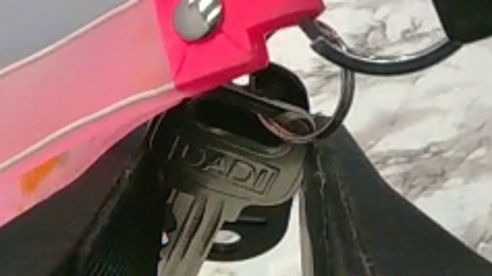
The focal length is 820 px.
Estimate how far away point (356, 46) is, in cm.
61.1
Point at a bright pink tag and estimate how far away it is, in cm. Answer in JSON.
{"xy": [19, 135], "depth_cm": 12.4}
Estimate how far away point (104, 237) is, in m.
0.091
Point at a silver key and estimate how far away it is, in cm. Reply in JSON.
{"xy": [221, 162], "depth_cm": 13.0}
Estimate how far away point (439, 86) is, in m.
0.554
